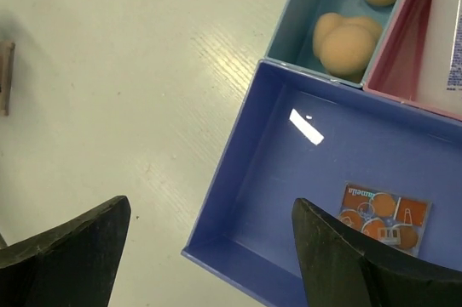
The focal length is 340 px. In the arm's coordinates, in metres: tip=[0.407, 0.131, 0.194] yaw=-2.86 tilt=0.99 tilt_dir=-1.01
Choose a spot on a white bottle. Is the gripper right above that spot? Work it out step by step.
White bottle: at (452, 84)
Spot straight below the gripper: (288, 194)
Gap right in the image: about 0.120 m
Gap up in the image: about 0.076 m
Image right, in the arm's axes = (cos(yaw), sin(yaw)) = (cos(-2.86), sin(-2.86)) = (-0.961, -0.278)
Image up, in the arm's axes = (-sin(yaw), cos(yaw)) = (0.278, -0.961)
Move = gap right * image right + gap up * image up = 0.120 * (-0.961, -0.278) + 0.076 * (0.278, -0.961) = (-0.094, -0.106) m
Goal = tip + move = (0.407, 0.131) + (-0.094, -0.106) = (0.313, 0.025) m
Length of the move = sqrt((-0.094)^2 + (-0.106)^2) = 0.142 m
Lined up (within 0.02 m)? 0.142 >= 0.02, so no
